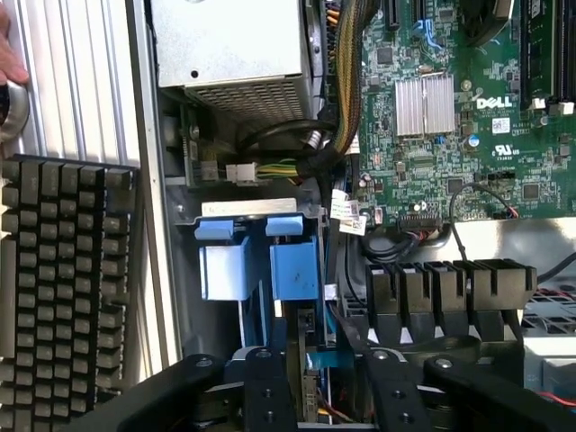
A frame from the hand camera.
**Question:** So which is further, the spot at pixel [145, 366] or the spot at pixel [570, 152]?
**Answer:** spot at pixel [145, 366]

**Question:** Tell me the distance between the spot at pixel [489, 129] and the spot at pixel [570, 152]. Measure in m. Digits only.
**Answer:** 0.065

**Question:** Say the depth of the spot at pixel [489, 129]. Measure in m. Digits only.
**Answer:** 0.279

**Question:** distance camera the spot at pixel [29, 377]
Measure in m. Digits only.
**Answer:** 0.335

